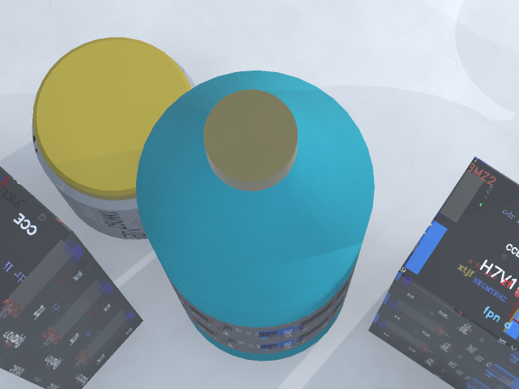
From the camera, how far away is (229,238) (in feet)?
1.70

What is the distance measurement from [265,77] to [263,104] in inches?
2.93

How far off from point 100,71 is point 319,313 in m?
0.15

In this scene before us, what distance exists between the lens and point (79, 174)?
2.251 ft

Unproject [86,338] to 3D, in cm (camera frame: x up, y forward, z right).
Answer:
(-6.5, 68.3, -7.8)

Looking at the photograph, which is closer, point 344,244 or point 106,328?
point 344,244

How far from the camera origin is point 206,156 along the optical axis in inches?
19.53

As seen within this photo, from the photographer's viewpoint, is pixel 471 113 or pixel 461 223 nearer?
pixel 461 223

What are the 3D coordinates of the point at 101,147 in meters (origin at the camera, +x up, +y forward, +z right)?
(0.022, 0.689, -0.072)

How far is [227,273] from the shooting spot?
21.06 inches

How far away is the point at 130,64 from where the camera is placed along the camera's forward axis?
696mm

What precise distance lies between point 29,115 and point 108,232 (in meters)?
0.08

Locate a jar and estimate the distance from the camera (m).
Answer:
[103, 126], 0.690 m

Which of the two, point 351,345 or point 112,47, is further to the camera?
point 351,345

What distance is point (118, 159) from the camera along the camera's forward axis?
0.69 m

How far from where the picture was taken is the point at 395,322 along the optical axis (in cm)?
69.3

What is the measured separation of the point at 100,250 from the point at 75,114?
0.12m

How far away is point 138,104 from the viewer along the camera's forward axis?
69.2cm
